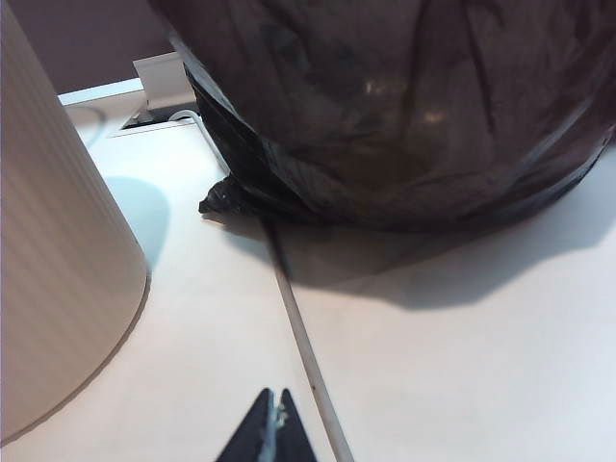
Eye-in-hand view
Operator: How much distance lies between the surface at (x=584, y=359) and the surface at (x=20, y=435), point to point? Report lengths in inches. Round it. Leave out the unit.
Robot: 11
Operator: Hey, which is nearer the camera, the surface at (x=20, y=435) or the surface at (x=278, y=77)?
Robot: surface at (x=278, y=77)
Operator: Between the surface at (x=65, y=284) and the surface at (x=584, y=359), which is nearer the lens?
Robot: surface at (x=584, y=359)
